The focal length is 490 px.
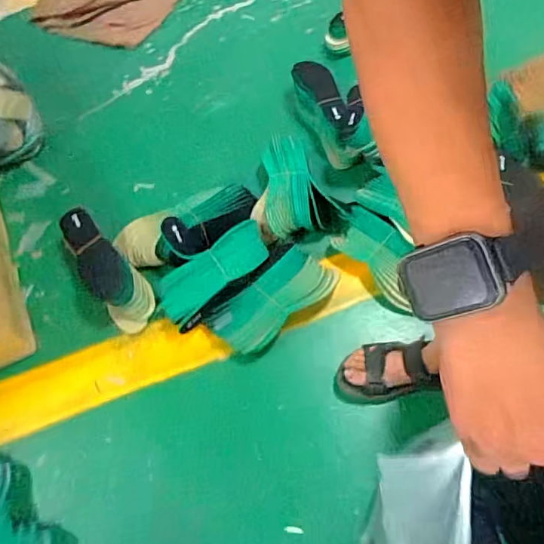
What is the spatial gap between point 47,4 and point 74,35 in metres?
0.16

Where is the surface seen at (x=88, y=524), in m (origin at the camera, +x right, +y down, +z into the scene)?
(-0.341, 0.469, 0.920)

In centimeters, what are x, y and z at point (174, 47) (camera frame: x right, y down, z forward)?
(-31.2, -71.7, 157.2)

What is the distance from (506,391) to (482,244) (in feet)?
0.28

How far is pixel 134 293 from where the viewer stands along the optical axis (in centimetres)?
111.4

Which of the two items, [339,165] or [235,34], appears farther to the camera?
[235,34]

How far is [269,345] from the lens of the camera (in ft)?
3.37

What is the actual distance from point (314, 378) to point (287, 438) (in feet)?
0.43

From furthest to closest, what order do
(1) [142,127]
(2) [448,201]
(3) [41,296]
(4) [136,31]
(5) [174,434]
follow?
(4) [136,31] → (1) [142,127] → (3) [41,296] → (5) [174,434] → (2) [448,201]

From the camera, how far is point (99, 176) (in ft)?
4.63

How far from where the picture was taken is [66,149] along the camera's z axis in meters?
1.39

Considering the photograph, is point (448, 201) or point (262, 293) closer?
point (448, 201)

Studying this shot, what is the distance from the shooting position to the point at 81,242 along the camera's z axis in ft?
3.61

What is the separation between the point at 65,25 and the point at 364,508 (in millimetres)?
1711

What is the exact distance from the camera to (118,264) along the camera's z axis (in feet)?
3.75

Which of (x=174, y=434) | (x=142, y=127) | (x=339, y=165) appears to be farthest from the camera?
(x=142, y=127)

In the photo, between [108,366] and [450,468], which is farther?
[108,366]

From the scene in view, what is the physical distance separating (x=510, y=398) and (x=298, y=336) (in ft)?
2.59

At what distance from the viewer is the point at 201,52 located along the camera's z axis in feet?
5.06

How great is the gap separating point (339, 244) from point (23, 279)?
2.476 feet

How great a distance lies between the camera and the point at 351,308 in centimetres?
108.0

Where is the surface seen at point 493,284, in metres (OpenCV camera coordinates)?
(0.107, 0.006, 0.238)

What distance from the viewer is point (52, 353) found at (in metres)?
1.06
